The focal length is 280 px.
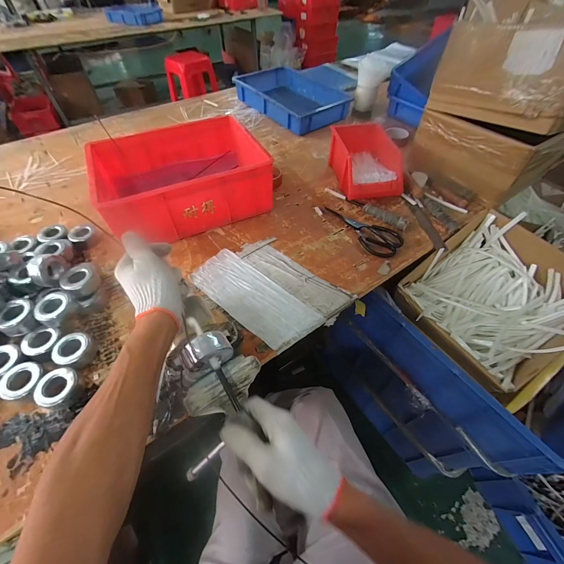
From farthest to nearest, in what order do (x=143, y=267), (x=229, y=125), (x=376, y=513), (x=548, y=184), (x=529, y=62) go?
(x=548, y=184), (x=229, y=125), (x=529, y=62), (x=143, y=267), (x=376, y=513)

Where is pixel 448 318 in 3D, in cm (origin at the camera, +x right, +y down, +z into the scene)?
(41.3, 9.1, 69.3)

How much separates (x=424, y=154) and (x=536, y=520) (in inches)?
44.43

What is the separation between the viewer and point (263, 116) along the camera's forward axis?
3.843 ft

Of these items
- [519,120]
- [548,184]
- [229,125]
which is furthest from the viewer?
[548,184]

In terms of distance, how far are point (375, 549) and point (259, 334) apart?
344mm

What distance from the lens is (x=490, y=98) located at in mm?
665

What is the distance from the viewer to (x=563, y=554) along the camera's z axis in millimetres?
769

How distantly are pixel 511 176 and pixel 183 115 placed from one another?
118.6 centimetres

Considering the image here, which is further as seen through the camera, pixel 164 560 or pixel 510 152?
pixel 164 560

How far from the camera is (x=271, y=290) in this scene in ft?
2.005

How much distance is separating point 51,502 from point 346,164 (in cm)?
81.0

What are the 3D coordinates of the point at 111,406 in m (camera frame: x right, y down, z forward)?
(-0.175, 0.128, 0.286)

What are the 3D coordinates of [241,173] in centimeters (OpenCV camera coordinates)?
(-9.5, -25.2, 65.1)

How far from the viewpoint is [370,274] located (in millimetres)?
643

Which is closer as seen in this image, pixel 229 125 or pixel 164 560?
pixel 229 125

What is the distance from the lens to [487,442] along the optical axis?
0.631 meters

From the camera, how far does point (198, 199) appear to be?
66.1cm

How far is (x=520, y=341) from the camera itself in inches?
27.06

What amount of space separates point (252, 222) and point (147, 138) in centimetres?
38.0

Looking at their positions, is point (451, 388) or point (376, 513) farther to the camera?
point (451, 388)

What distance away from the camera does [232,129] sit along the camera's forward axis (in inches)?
32.78

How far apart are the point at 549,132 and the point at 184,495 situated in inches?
58.49
